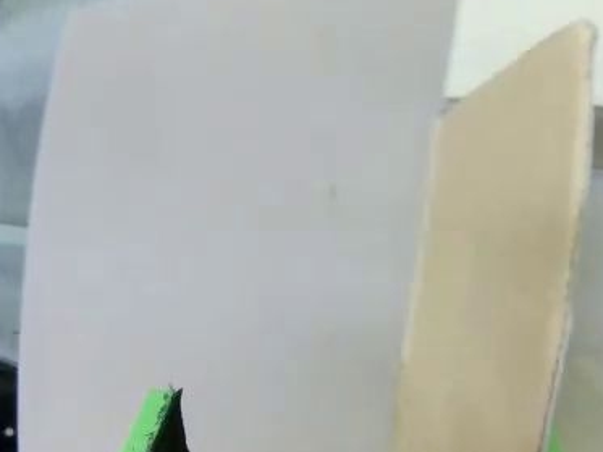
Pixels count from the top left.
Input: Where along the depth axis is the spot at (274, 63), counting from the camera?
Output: 40 cm
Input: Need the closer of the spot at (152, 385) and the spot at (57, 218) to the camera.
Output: The spot at (152, 385)
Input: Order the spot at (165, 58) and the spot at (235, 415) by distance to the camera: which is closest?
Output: The spot at (235, 415)
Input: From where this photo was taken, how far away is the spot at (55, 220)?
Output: 51 cm
